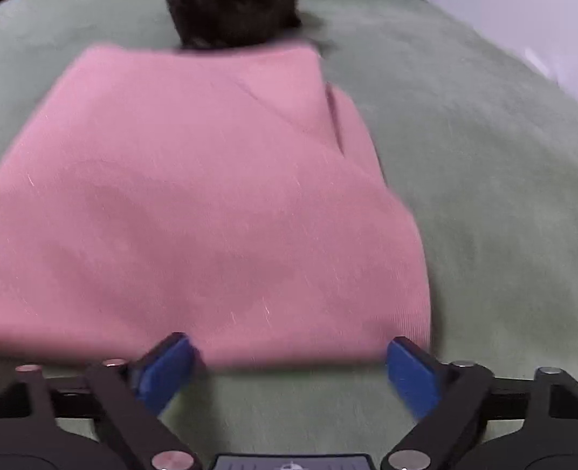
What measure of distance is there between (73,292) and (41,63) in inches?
15.09

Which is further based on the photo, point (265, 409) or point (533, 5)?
point (533, 5)

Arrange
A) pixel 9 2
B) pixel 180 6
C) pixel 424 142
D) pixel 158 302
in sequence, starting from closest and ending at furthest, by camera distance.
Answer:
pixel 158 302 → pixel 424 142 → pixel 180 6 → pixel 9 2

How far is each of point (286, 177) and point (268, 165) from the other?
13mm

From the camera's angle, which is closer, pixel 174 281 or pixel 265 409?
pixel 265 409

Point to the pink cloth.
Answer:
(195, 207)

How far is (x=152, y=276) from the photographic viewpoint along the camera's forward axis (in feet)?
0.525

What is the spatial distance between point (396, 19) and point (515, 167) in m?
0.494

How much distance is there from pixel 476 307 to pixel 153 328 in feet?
0.463

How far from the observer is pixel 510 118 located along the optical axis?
34.7 centimetres

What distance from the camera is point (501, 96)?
39.3 centimetres

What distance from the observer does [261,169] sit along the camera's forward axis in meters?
0.198

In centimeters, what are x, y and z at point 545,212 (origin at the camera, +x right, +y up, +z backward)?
(17.3, 1.7, -23.3)

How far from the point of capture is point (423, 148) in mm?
273

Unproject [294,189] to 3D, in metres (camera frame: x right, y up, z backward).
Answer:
(0.002, 0.021, -0.190)

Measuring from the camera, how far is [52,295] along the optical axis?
0.147 meters

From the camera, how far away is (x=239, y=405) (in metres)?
0.130

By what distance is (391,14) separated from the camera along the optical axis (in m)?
0.668
